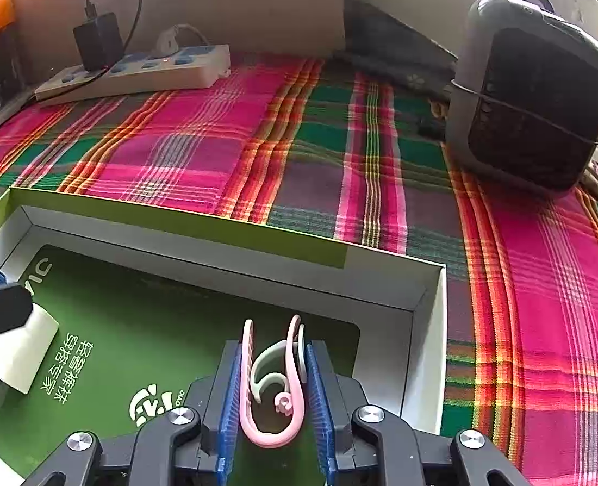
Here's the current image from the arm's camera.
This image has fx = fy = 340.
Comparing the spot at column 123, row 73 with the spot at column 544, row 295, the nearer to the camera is the spot at column 544, row 295.
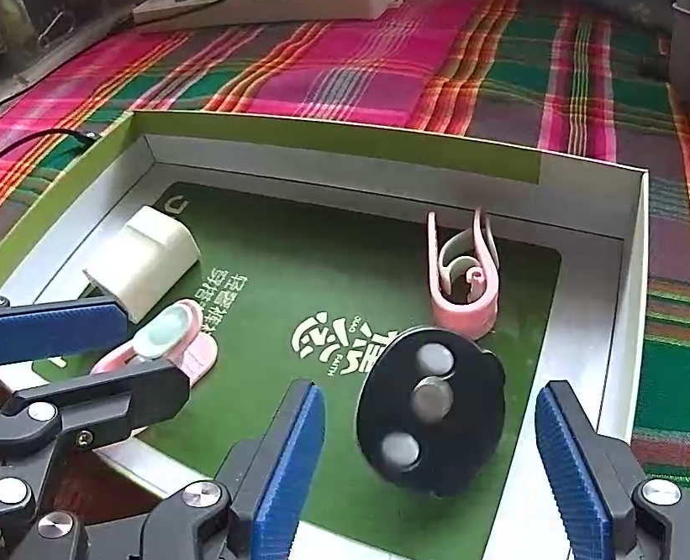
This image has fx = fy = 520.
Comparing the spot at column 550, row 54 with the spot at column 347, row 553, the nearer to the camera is the spot at column 347, row 553.
